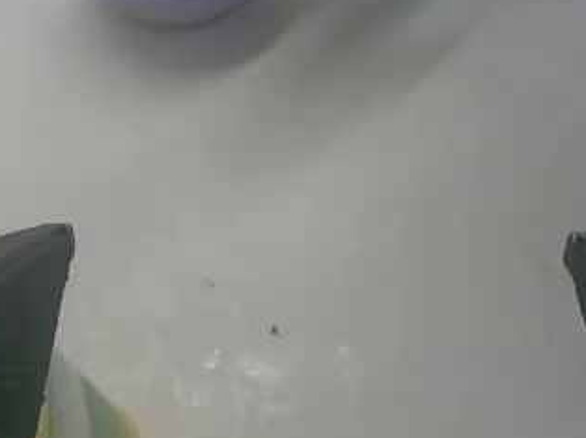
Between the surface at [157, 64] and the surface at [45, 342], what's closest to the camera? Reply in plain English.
the surface at [45, 342]

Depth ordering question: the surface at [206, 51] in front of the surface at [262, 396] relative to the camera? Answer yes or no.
no

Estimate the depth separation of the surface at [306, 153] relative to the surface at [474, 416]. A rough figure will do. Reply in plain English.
6 centimeters behind.

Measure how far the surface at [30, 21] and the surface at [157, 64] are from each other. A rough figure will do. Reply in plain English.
They're about 9 centimeters apart.

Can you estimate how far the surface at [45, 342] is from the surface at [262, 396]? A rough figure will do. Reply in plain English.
I get 23 centimeters.

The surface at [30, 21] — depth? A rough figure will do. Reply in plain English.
42 centimeters from the camera.

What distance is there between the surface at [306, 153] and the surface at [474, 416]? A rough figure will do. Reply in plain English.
Approximately 15 centimeters.

